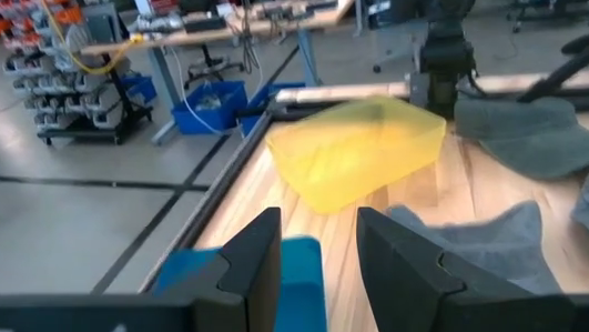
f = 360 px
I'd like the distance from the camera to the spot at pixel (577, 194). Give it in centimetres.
48.9 centimetres
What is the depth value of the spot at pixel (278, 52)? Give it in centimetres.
429.2 centimetres
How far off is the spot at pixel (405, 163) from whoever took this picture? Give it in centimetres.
57.3 centimetres
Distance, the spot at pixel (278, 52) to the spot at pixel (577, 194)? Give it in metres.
4.090 metres
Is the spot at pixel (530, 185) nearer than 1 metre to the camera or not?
yes
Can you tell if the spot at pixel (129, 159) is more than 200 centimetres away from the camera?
yes
